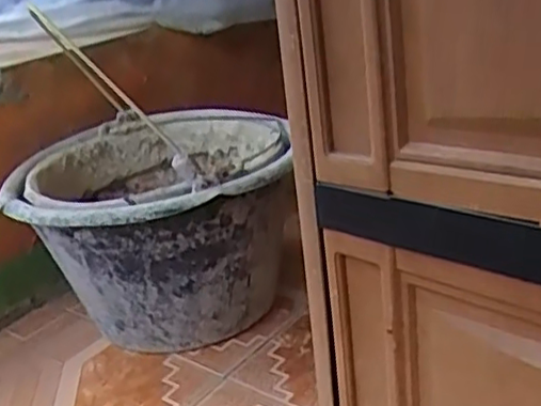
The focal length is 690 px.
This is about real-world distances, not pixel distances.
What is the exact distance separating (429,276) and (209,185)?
0.262 m

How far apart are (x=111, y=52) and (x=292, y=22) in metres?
0.572

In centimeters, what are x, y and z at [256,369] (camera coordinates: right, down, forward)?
(-1.3, 16.2, 67.4)

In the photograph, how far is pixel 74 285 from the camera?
2.319 ft

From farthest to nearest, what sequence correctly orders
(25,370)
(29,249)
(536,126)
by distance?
(29,249), (25,370), (536,126)

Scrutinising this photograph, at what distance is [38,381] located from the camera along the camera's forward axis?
70.2 centimetres

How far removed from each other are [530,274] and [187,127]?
56.1 cm

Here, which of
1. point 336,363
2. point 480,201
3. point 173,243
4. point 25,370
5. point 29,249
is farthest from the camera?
point 29,249

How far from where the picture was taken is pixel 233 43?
2.955 feet

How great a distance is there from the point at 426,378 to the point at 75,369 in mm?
403

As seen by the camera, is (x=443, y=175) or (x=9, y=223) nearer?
(x=443, y=175)

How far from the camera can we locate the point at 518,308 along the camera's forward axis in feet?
1.202

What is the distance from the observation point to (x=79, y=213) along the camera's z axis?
0.604 m

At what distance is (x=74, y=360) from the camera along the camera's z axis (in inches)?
28.23

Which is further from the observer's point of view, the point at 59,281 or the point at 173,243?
the point at 59,281

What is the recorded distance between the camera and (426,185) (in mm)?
374

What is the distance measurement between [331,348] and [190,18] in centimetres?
54.3

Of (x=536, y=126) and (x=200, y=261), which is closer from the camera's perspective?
(x=536, y=126)

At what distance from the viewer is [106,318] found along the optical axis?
706 millimetres

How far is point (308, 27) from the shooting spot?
39.2 cm

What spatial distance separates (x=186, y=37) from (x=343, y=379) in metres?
0.567

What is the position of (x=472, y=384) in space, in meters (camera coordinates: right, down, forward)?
(0.121, 0.109, 0.412)

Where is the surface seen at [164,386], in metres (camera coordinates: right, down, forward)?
(-0.101, 0.175, 0.664)
